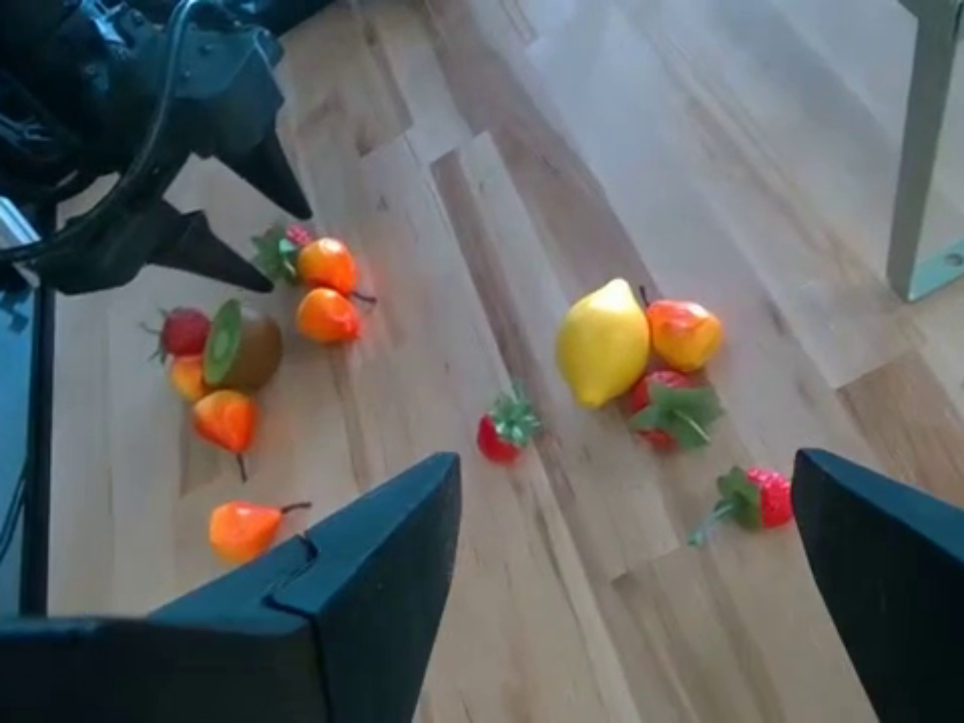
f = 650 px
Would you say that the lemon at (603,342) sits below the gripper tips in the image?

no

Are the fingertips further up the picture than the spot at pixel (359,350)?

no

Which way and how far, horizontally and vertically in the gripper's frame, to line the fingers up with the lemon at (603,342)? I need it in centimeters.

0.1 cm right, 3.7 cm down

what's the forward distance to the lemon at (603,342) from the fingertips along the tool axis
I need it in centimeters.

17.4 cm

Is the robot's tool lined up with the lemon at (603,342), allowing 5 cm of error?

yes

